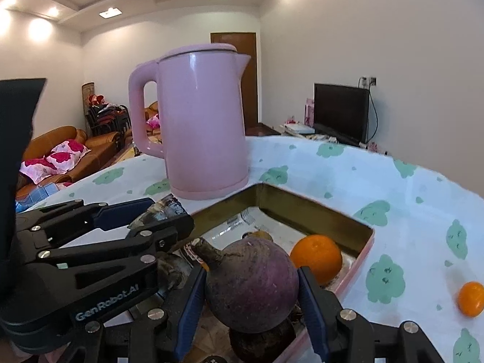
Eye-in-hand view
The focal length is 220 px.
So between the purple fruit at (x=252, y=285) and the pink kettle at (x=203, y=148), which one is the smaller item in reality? the purple fruit
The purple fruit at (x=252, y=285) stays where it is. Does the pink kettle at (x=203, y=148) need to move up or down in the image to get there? down
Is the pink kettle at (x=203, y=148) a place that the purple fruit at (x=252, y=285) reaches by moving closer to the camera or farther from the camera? farther
